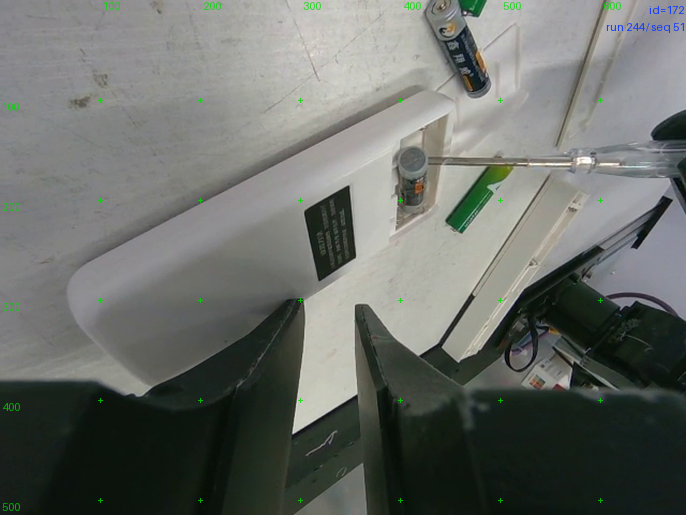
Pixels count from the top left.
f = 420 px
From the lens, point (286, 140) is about 5 in away.
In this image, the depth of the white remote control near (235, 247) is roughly 4 in.
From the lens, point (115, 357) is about 4 in away.
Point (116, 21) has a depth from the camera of 3 in.
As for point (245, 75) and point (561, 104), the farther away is point (561, 104).
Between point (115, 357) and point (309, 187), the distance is 3 in.
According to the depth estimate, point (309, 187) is 5 in from the camera.
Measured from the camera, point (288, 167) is 5 in away.
